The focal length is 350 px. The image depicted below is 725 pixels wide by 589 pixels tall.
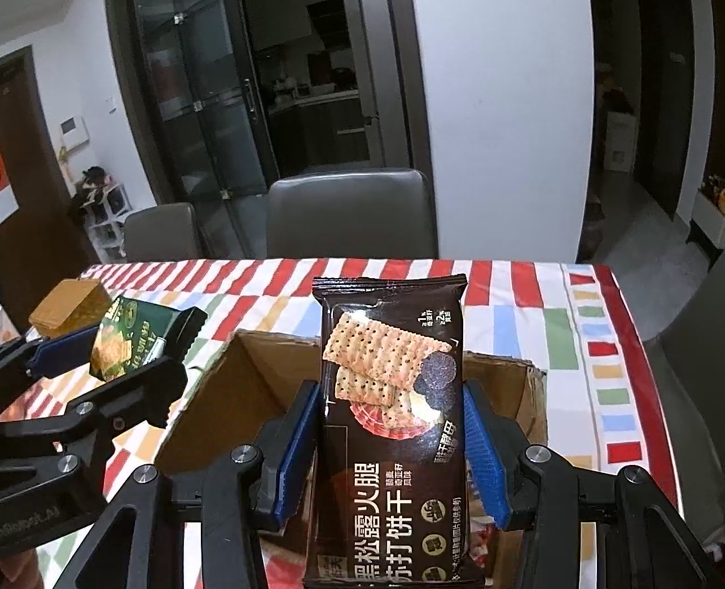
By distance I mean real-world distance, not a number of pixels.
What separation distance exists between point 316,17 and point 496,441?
3.64 meters

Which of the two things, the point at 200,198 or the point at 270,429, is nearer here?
the point at 270,429

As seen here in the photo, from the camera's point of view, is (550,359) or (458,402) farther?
(550,359)

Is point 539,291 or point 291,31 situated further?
point 291,31

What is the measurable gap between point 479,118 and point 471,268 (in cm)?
78.1

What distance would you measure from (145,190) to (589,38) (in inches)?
87.49

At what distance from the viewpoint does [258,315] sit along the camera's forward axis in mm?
532

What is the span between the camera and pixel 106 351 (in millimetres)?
142

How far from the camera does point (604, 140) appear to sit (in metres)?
2.36

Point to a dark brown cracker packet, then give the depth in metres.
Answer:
[390,413], 0.107 metres

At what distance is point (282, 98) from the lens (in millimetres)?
3156

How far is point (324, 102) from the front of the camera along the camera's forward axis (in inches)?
116.54

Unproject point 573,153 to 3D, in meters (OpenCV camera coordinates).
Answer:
(0.730, -0.500, 0.983)

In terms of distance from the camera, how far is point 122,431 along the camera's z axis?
91 mm

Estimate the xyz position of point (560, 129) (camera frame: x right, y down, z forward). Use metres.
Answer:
(0.664, -0.568, 0.950)

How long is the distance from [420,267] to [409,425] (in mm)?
466

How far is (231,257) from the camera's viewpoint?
76.49 inches

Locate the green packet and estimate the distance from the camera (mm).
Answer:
[131, 339], 139 mm

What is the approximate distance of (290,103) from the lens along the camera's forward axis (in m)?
3.03
